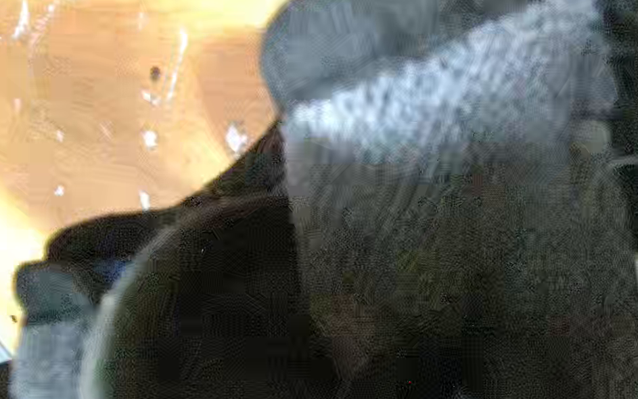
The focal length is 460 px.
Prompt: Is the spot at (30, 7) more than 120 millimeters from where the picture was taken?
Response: yes

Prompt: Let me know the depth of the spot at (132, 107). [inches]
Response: 6.7 inches

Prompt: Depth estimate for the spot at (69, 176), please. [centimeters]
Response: 23.3 centimeters

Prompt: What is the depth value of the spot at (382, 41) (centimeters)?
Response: 5.7 centimeters

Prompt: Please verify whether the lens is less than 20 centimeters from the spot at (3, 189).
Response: no

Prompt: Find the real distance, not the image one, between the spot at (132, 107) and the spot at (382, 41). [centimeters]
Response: 13.2 centimeters

